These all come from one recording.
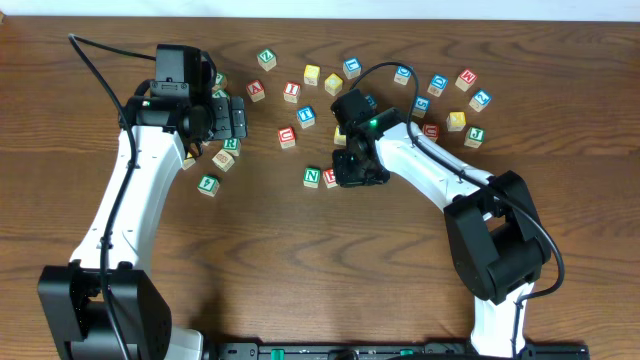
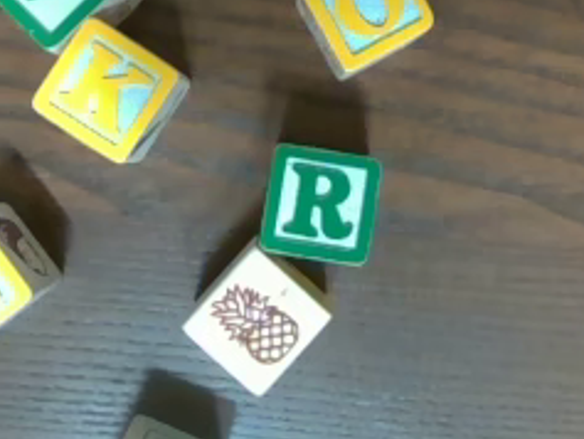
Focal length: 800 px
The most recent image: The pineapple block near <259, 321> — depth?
218 mm
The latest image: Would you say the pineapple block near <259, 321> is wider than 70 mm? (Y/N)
N
